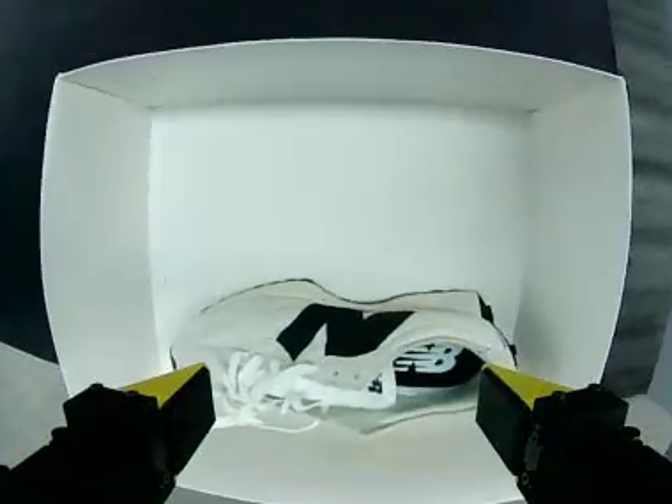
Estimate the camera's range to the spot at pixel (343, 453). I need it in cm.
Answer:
24.7 centimeters
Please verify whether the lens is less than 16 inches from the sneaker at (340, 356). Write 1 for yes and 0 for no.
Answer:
1
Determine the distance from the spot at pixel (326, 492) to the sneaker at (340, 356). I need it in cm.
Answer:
10.2 centimeters
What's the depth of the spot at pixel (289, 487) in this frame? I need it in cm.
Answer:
22.6 centimeters
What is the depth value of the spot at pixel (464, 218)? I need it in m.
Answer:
0.318 meters
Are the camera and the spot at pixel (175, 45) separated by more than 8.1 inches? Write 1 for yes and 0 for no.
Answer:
1
